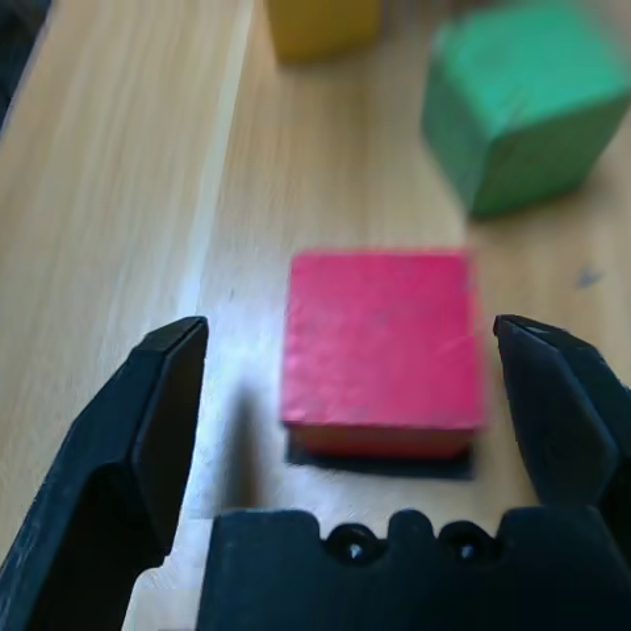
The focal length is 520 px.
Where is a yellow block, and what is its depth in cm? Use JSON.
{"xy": [312, 29], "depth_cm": 19.4}
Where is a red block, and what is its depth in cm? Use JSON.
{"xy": [381, 377], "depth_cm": 10.9}
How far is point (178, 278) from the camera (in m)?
0.167
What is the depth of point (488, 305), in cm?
15.4
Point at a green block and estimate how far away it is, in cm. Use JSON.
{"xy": [531, 92], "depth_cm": 13.6}
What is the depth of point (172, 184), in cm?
18.3
